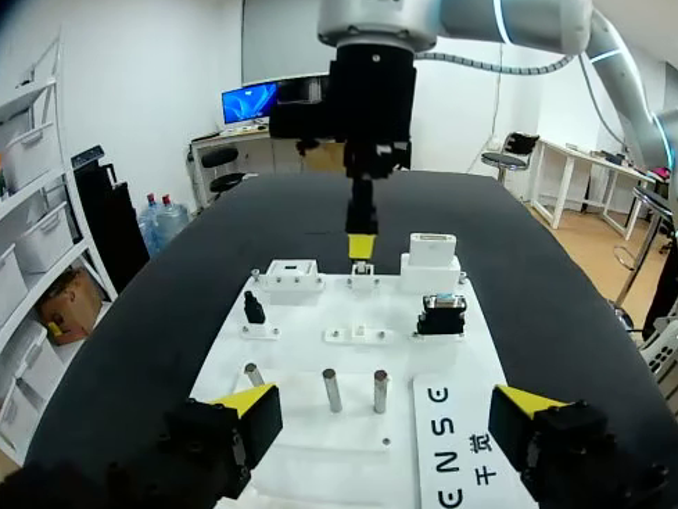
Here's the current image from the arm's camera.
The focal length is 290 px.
Q1. Pick the farther one: the block seen at (431, 257) or the point at (368, 472).
A1. The block seen at (431, 257).

Q2. Measured from the camera, is the point at (440, 307) farther than the point at (198, 88)? Answer yes or no.
A2. No.

Q3. Check which of the point at (398, 211) and the point at (422, 461) is farther from the camera.
A3. The point at (398, 211).

Q4. Distance of the block seen at (431, 257) relative to the point at (175, 366)? No need to be exact.
A4. Roughly 27 centimetres.

Q5. How far from the camera would you say the point at (175, 366) is? No need to be exact.
A5. Roughly 23 centimetres.

